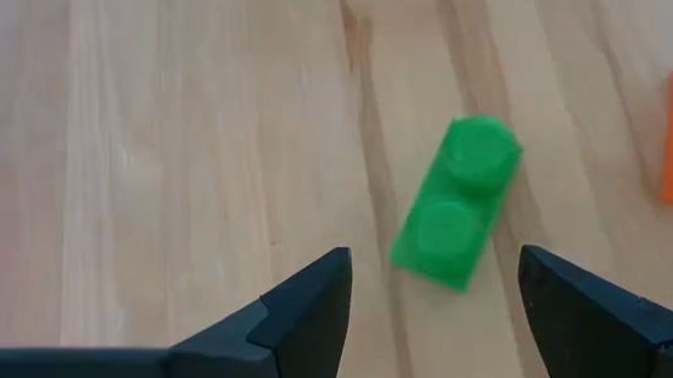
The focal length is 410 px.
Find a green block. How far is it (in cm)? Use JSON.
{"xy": [453, 213], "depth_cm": 14.6}
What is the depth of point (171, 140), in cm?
19.4
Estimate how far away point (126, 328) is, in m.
0.173
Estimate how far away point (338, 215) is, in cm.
18.1
